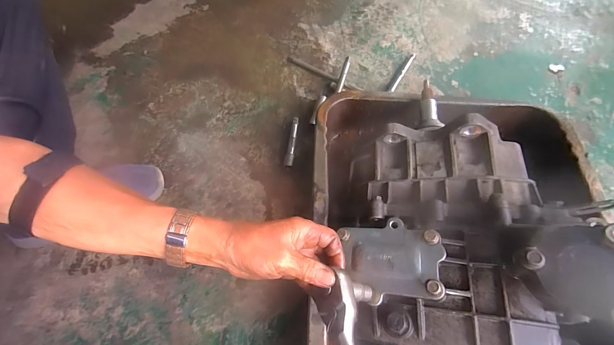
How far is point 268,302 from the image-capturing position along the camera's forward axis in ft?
1.554

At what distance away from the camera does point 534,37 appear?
75.6cm

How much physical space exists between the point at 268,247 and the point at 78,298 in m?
0.425

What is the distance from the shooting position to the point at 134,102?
2.133 ft

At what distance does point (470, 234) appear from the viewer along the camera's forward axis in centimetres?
33.7

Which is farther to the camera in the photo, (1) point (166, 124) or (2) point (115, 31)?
(2) point (115, 31)

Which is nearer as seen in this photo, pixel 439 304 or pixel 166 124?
pixel 439 304

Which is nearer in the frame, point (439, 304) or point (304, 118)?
point (439, 304)

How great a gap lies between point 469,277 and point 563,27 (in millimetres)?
825

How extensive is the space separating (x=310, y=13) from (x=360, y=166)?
0.573 m

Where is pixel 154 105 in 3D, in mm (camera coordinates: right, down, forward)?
(-354, -154, 644)

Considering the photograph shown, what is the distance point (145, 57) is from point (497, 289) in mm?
847

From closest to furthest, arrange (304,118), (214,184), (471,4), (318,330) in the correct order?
1. (318,330)
2. (214,184)
3. (304,118)
4. (471,4)

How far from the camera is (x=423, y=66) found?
71.9 cm

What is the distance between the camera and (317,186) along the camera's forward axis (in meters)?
0.453

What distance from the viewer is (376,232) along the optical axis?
363 mm

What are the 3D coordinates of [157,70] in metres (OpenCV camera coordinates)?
(-0.372, -0.255, 0.694)

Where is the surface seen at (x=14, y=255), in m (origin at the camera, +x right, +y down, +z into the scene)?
(-0.519, 0.147, 0.487)

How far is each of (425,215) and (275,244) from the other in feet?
0.626

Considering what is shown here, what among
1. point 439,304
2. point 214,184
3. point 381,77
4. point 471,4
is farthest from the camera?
point 471,4

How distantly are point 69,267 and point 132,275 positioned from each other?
0.116m

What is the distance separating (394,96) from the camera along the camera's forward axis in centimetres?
53.8

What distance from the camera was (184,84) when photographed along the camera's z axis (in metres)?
0.678
